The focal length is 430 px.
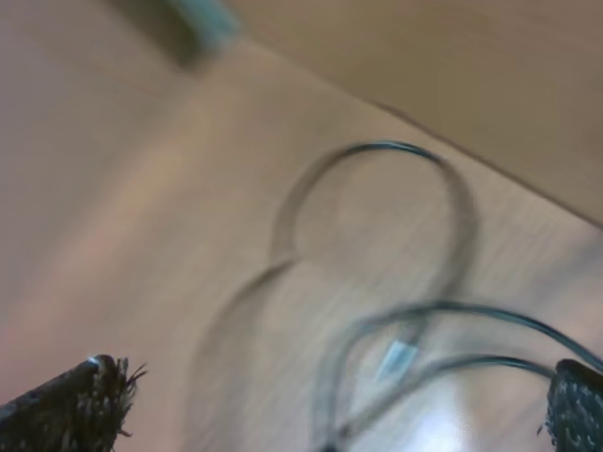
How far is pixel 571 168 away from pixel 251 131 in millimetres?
252

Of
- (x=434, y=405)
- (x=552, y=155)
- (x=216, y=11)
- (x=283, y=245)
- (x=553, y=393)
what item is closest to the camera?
(x=553, y=393)

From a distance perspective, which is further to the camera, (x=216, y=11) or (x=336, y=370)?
(x=216, y=11)

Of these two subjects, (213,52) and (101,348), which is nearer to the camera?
(101,348)

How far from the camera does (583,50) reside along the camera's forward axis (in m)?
0.135

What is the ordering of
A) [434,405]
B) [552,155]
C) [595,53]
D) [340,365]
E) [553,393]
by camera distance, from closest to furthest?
[553,393], [595,53], [552,155], [434,405], [340,365]

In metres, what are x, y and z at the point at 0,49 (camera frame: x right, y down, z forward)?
(-0.230, -0.136, 0.350)

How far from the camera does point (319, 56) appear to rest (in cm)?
32.4

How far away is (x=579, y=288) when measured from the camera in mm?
221

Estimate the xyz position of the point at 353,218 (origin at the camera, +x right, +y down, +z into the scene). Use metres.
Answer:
(0.037, -0.005, 0.300)

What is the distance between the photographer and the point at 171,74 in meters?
0.448

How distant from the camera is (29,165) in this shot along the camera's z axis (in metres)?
0.407

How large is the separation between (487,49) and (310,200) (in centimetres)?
17.6

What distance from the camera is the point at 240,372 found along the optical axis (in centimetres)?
30.4

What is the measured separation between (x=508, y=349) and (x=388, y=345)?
70 mm

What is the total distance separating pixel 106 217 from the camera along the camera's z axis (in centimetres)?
42.5

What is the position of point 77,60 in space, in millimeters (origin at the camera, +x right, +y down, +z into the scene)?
(-191, -143, 385)

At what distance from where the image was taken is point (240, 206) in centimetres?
35.2

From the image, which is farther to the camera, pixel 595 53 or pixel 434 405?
pixel 434 405

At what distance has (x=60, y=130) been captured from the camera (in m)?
0.407

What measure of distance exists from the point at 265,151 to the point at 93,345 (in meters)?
0.218

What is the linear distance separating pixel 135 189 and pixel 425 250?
0.925ft

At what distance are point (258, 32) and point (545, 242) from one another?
29.2 cm
